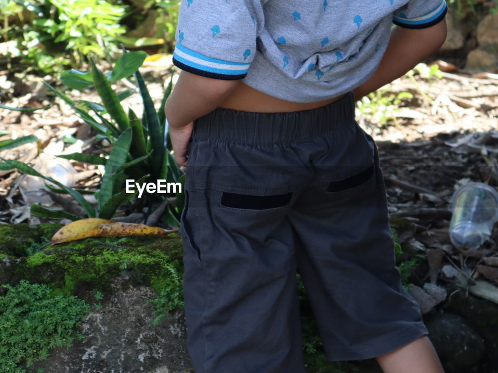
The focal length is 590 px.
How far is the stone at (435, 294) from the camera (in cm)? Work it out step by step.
Endpoints: (427, 282), (443, 300)
True size: about 9.2 cm
Apparent size = sqrt((443 - 427)^2 + (300 - 282)^2) = 24 px
Distance = focal length * true size / apparent size = 590 * 9.2 / 24 = 226.2 cm
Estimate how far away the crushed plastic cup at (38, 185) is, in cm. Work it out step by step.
Endpoints: (23, 200), (68, 161)
True size: about 31.2 cm
Apparent size = sqrt((68 - 23)^2 + (200 - 161)^2) = 60 px
Distance = focal length * true size / apparent size = 590 * 31.2 / 60 = 306.8 cm
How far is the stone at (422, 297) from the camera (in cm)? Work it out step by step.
Endpoints: (410, 284), (428, 313)
True size: about 12.4 cm
Apparent size = sqrt((428 - 410)^2 + (313 - 284)^2) = 34 px
Distance = focal length * true size / apparent size = 590 * 12.4 / 34 = 215.2 cm
